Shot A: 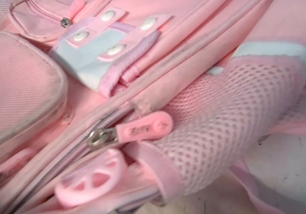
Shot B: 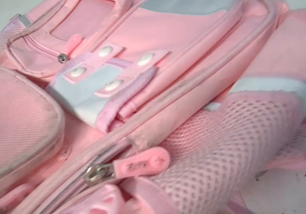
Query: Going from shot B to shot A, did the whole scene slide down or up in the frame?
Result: up
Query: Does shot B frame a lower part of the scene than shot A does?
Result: no
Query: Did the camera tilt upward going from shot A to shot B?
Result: yes
